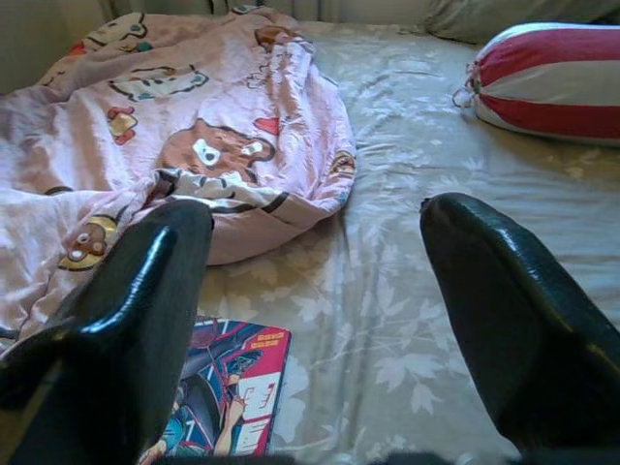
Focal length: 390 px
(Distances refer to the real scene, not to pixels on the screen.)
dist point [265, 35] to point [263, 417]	93cm
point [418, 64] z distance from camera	104cm
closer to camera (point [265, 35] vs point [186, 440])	Point [186, 440]
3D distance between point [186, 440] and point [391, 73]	93cm
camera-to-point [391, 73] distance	99cm
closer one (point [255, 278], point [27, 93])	Point [255, 278]
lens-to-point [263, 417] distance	36cm
